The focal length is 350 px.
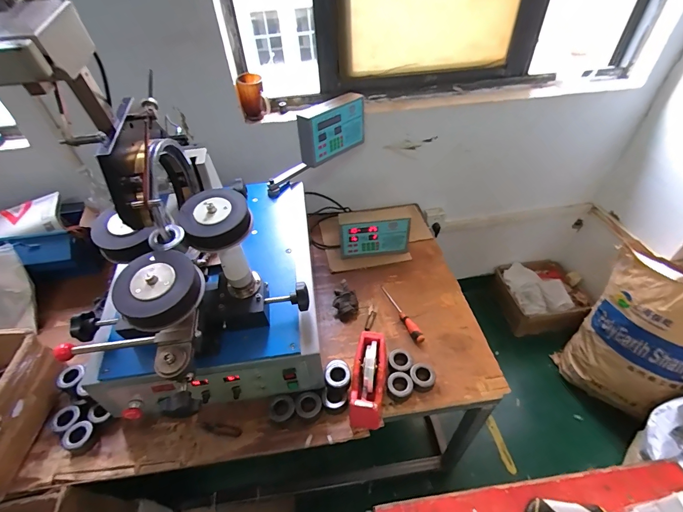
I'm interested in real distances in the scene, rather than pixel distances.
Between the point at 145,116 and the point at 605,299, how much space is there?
1.500 m

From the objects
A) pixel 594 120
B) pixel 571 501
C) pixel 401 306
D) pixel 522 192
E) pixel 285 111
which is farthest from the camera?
pixel 522 192

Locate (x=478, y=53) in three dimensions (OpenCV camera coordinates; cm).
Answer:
(44.9, -66.7, 113.6)

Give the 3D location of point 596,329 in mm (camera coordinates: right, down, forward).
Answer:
(954, 276, 1290)

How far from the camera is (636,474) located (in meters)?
0.649

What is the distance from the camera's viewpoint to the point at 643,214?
4.421 ft

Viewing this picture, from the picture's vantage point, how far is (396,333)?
0.964m

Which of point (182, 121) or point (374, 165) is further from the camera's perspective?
point (374, 165)

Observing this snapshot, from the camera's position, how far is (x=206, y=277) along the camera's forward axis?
2.754ft

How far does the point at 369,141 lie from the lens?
112.9 cm

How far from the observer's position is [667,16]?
3.424 feet

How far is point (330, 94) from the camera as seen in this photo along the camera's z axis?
117.0 cm

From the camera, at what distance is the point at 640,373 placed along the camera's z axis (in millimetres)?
1182

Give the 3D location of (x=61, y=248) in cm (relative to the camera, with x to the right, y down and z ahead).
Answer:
(-83.8, -2.3, 103.5)

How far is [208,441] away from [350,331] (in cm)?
43.7

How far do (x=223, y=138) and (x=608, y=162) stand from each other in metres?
1.441

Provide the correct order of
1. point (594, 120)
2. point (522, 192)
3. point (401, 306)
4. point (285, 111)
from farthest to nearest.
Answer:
point (522, 192)
point (594, 120)
point (285, 111)
point (401, 306)

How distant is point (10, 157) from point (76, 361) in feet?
2.308

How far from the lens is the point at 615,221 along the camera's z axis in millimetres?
1426

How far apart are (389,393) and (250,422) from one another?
0.331m

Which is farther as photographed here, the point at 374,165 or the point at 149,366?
the point at 374,165

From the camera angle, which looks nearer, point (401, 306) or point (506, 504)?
point (506, 504)

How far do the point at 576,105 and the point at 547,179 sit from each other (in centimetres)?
28.3
